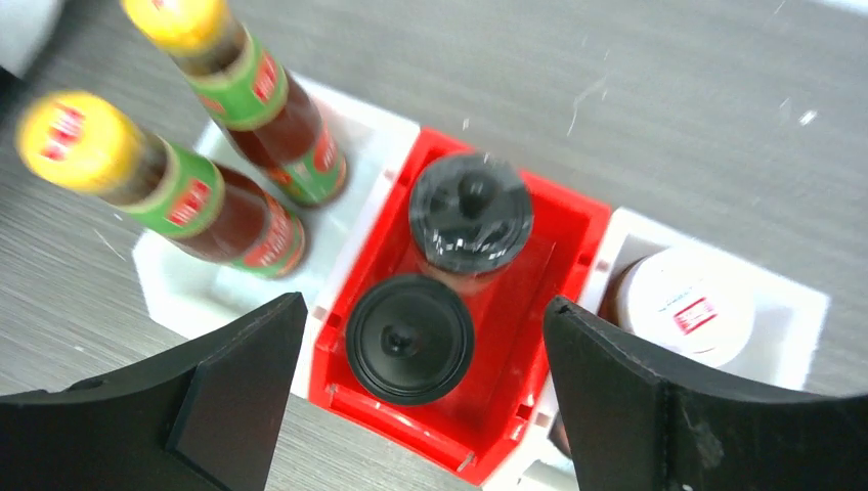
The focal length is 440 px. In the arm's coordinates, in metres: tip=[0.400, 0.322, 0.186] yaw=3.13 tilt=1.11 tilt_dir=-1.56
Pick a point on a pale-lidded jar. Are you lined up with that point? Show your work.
Pale-lidded jar: at (684, 305)
Spot straight below the gripper: (427, 318)
Gap right in the picture ≈ 0.126 m
Gap up in the picture ≈ 0.007 m
Picture right, in the arm's axes = (cos(yaw), sin(yaw)) = (cos(3.13), sin(3.13)) = (-1.000, 0.012)
Picture up, in the arm's axes = (-sin(yaw), cos(yaw)) = (-0.012, -1.000)
Move = gap right × picture right + gap up × picture up = 0.126 × (-1.000, 0.012) + 0.007 × (-0.012, -1.000) = (-0.126, -0.005) m
New position = tip + move = (0.400, 0.322) + (-0.126, -0.005) = (0.274, 0.317) m
Length of the move = √((-0.126)² + (-0.005)²) = 0.126 m
Lined up (within 0.02 m)? 0.126 ≥ 0.02, so no
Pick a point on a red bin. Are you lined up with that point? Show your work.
Red bin: at (578, 240)
Spot straight below the gripper: (427, 318)
Gap right in the picture ≈ 0.086 m
Gap up in the picture ≈ 0.048 m
Picture right, in the arm's axes = (cos(yaw), sin(yaw)) = (cos(3.13), sin(3.13)) = (-1.000, 0.012)
Picture up, in the arm's axes = (-sin(yaw), cos(yaw)) = (-0.012, -1.000)
Move = gap right × picture right + gap up × picture up = 0.086 × (-1.000, 0.012) + 0.048 × (-0.012, -1.000) = (-0.087, -0.047) m
New position = tip + move = (0.400, 0.322) + (-0.087, -0.047) = (0.313, 0.275) m
Length of the move = √((-0.087)² + (-0.047)²) = 0.099 m
Lined up (within 0.02 m)? 0.099 ≥ 0.02, so no
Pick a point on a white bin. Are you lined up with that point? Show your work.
White bin: at (194, 297)
Spot straight below the gripper: (427, 318)
Gap right in the picture ≈ -0.165 m
Gap up in the picture ≈ 0.024 m
Picture right, in the arm's axes = (cos(yaw), sin(yaw)) = (cos(3.13), sin(3.13)) = (-1.000, 0.012)
Picture up, in the arm's axes = (-sin(yaw), cos(yaw)) = (-0.012, -1.000)
Move = gap right × picture right + gap up × picture up = -0.165 × (-1.000, 0.012) + 0.024 × (-0.012, -1.000) = (0.165, -0.026) m
New position = tip + move = (0.400, 0.322) + (0.165, -0.026) = (0.565, 0.296) m
Length of the move = √(0.165² + (-0.026)²) = 0.167 m
Lined up (within 0.02 m)? 0.167 ≥ 0.02, so no
